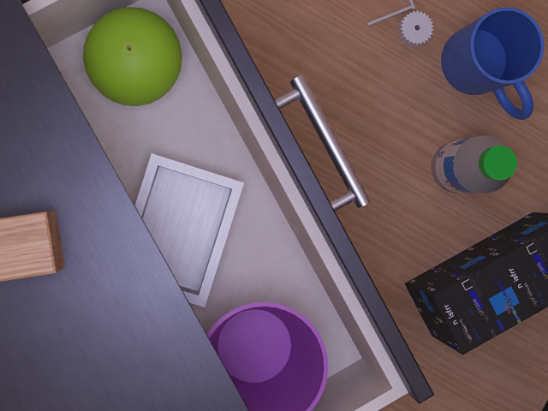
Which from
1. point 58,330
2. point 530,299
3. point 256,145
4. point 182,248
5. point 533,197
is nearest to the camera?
point 58,330

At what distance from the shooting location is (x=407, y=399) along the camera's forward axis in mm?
813

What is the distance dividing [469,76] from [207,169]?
280 mm

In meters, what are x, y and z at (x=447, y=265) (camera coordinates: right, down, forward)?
(0.170, 0.059, 0.789)

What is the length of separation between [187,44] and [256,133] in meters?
0.14

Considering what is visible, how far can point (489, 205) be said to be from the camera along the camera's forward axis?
0.82 metres

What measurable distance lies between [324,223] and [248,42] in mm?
326

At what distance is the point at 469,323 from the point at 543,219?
0.14 meters

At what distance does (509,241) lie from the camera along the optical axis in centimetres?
75.5

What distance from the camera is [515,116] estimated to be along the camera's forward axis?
776 millimetres

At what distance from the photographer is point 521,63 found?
30.28 inches

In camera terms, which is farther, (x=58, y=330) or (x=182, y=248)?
(x=182, y=248)

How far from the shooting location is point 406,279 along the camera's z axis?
811 millimetres

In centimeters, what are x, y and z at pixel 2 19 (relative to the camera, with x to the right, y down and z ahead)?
(-16.4, -11.3, 48.7)

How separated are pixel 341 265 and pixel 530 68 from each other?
0.32m

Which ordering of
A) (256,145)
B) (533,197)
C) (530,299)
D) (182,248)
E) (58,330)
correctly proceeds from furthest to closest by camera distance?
(533,197), (530,299), (182,248), (256,145), (58,330)

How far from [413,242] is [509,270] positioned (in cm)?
11.6

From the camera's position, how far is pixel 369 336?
549mm

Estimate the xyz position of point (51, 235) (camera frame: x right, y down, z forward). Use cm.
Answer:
(-12.8, 1.7, 46.3)

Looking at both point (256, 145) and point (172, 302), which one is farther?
point (256, 145)

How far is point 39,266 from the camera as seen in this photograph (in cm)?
45.7

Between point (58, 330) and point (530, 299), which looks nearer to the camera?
point (58, 330)

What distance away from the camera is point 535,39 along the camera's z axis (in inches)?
29.12
